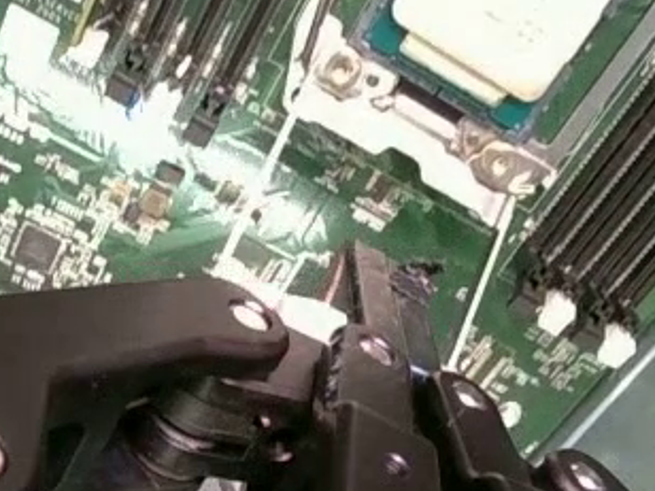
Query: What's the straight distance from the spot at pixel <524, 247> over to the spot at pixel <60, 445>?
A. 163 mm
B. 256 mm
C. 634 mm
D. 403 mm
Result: A.
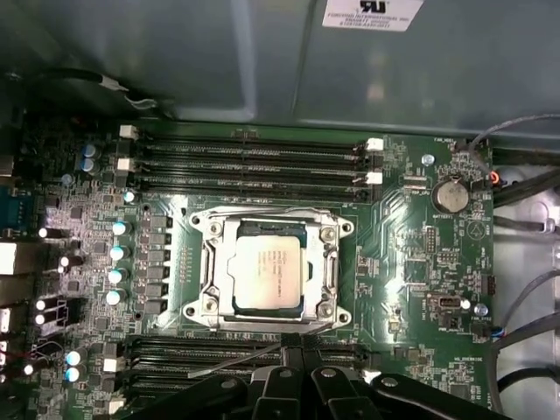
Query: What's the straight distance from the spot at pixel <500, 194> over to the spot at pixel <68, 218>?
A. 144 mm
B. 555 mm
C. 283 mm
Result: C.
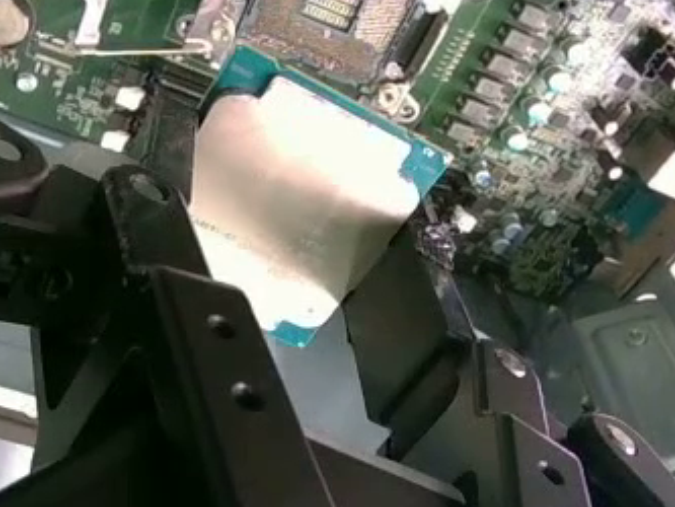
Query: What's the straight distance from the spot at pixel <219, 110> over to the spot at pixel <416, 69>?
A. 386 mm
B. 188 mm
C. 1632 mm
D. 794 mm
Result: B.
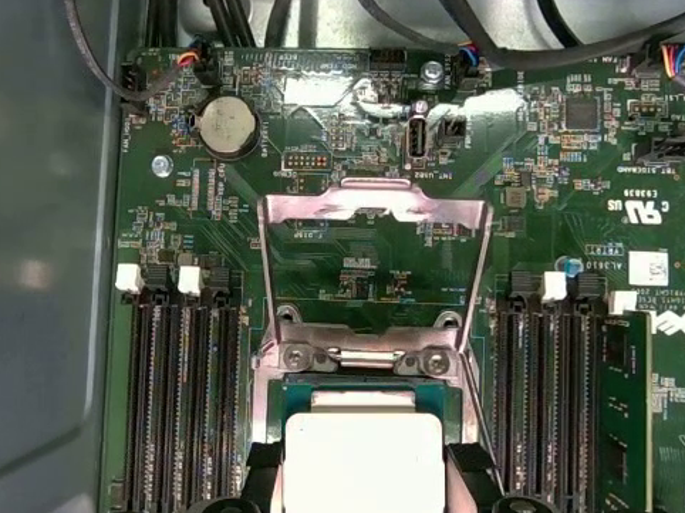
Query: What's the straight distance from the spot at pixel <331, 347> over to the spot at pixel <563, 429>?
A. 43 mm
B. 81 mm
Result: B.
